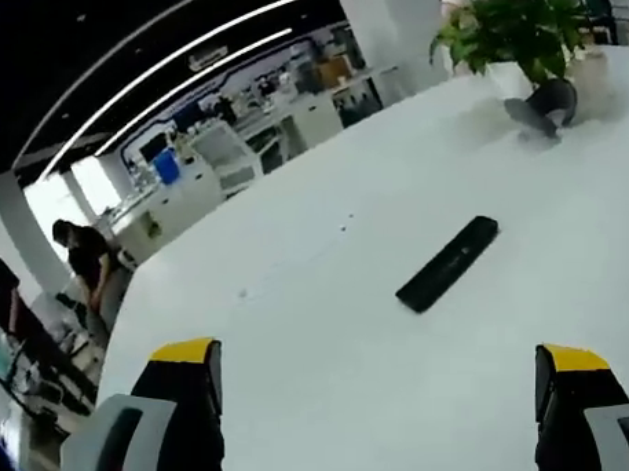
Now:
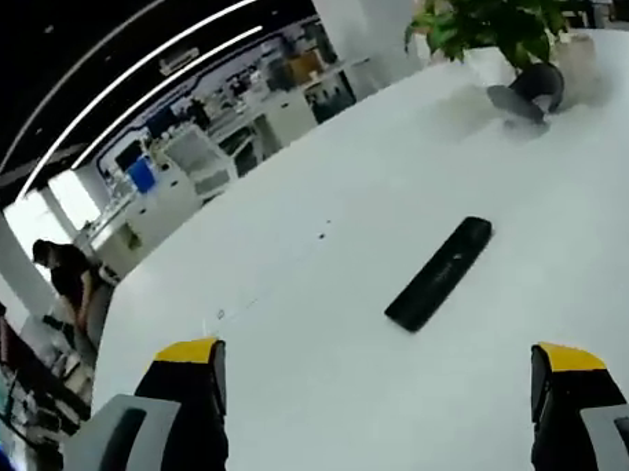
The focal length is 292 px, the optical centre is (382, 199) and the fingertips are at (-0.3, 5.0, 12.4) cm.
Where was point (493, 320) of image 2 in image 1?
[494, 307]
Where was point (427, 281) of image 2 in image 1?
[437, 269]
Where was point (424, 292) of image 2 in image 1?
[433, 279]
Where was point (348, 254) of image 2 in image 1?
[364, 247]
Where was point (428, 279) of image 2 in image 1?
[437, 268]
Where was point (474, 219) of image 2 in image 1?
[482, 218]
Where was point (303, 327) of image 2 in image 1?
[318, 308]
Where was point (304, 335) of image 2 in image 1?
[319, 316]
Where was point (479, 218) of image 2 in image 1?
[487, 217]
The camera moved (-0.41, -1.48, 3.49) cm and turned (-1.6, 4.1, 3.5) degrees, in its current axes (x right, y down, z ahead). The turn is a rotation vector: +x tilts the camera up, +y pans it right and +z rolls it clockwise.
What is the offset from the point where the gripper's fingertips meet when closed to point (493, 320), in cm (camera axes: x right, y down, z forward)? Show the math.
In image 1: (494, 307)
Lens distortion: large, but it has little effect on this depth
Without the rotation = (494, 307) rotated by (1.6, -4.1, -3.5) degrees = (476, 289)
Shift in y = 289 − 320 = -31 px
Pixels from centre = 289 − 199 = 90 px
Depth = (focal length × move down − pixels from centre × move ahead) / shift = (292 × (-1.48) − 90 × 3.49) / (-31) = (-432.16 − 314.1) / (-31) = -746.26 / (-31) = 24.1 cm
Right of the camera ≈ 10.3 cm
Down from the camera ≈ 11.3 cm
Offset = (right, down, depth) − fingertips = (10.3, 11.3, 24.1) − (-0.3, 5.0, 12.4) = (10.6, 6.3, 11.7) cm
Is that point where the fingertips would close? no
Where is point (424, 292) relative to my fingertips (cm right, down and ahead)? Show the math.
In image 1: (433, 279)
Lens distortion: small
Without the rotation = (433, 279) rotated by (1.6, -4.1, -3.5) degrees = (416, 267)
Shift in y = 267 − 292 = -25 px
Pixels from centre = 267 − 199 = 68 px
Depth = (focal length × move down − pixels from centre × move ahead) / shift = (292 × (-1.48) − 68 × 3.49) / (-25) = (-432.16 − 237.32) / (-25) = -669.48 / (-25) = 26.8 cm
Right of the camera ≈ 4.0 cm
Down from the camera ≈ 9.0 cm
Offset = (right, down, depth) − fingertips = (4.0, 9.0, 26.8) − (-0.3, 5.0, 12.4) = (4.3, 4.0, 14.4) cm
Is that point where the fingertips would close? no
